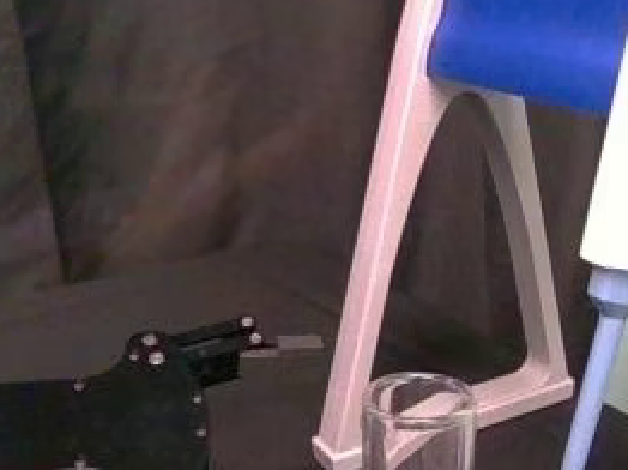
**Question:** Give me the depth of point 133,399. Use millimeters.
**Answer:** Roughly 342 mm from the viewpoint.

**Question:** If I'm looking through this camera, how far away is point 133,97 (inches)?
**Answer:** Maybe 30 in.

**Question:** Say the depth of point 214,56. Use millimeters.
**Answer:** I'd estimate 782 mm.

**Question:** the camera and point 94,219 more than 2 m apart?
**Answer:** no

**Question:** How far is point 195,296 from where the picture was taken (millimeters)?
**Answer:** That's 739 mm.

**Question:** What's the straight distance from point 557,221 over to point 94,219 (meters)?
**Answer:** Estimated: 0.42 m.

